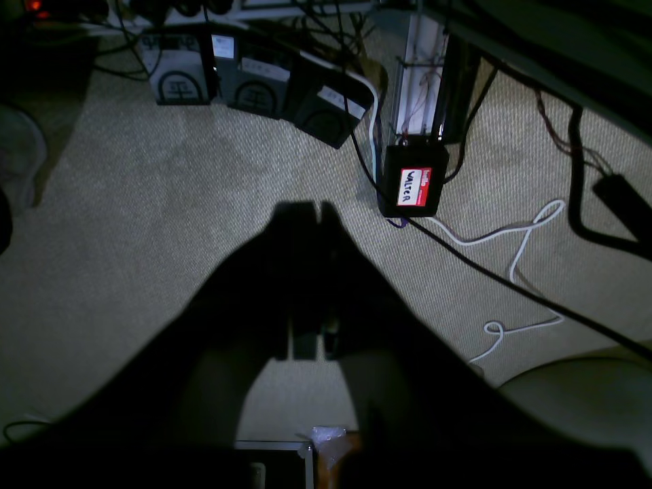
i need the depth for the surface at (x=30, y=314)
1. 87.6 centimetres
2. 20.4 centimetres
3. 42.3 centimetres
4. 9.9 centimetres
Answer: 1.
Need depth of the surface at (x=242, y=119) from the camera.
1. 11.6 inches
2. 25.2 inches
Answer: 2.
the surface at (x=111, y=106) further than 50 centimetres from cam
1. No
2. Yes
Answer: 2.
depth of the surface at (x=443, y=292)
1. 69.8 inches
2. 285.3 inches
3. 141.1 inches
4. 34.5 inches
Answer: 4.
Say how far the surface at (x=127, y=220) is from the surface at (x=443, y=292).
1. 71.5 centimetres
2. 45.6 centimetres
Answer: 1.
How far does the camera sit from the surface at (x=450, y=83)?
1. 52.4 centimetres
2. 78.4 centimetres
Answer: 1.
